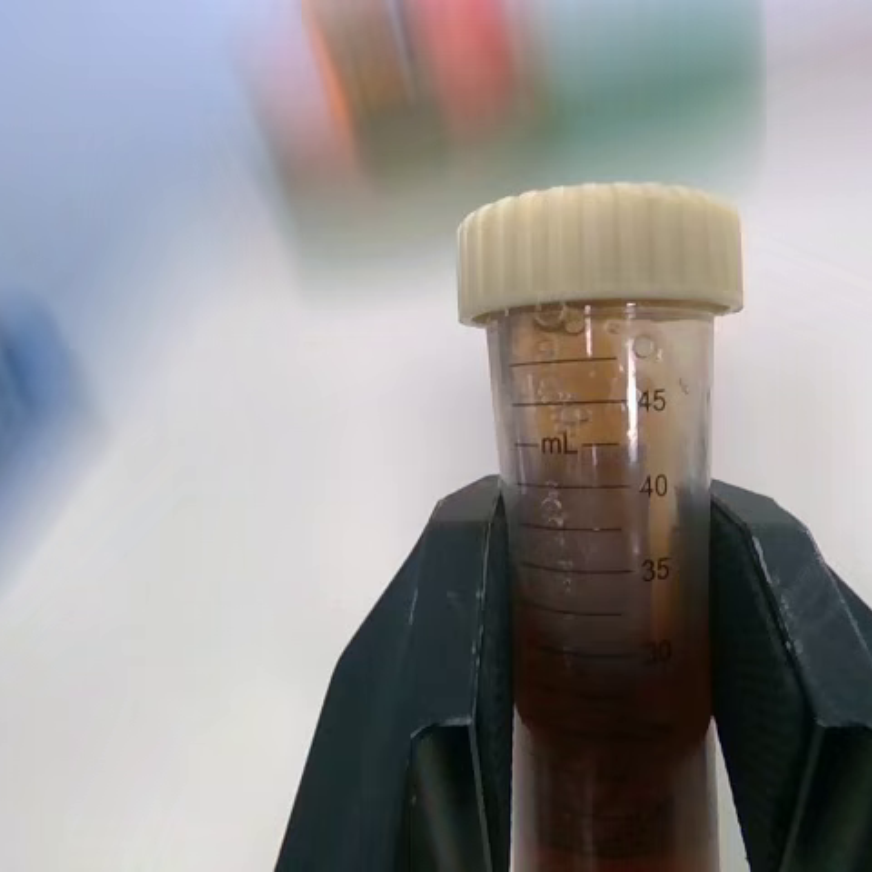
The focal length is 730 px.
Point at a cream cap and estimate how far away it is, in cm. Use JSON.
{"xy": [584, 240], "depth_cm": 7.3}
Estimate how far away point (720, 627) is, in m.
0.08
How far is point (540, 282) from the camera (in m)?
0.07
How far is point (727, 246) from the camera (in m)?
0.08
